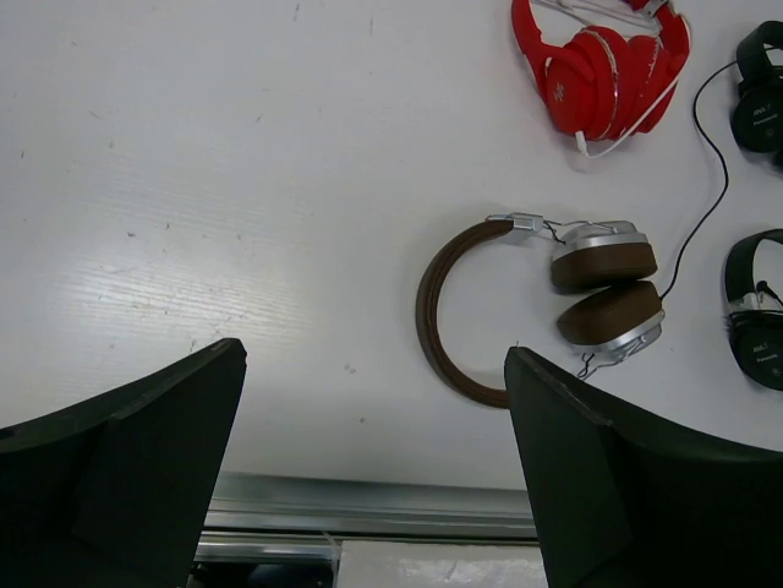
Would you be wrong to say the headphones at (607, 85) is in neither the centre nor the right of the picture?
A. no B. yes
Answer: B
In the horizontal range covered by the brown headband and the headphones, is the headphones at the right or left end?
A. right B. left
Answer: A
